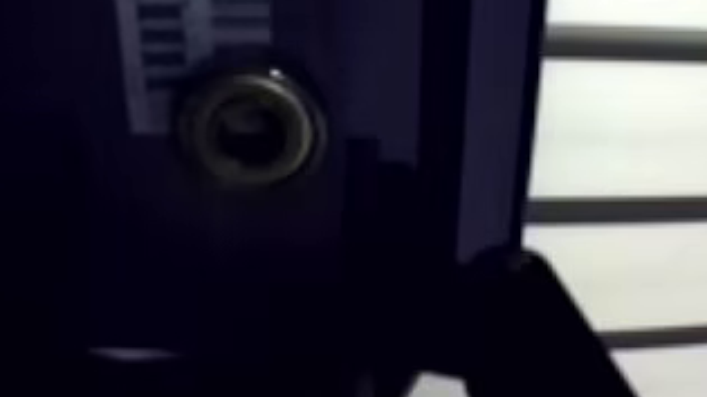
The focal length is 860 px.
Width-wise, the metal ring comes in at 30 millimetres.
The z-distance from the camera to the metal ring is 196 millimetres.
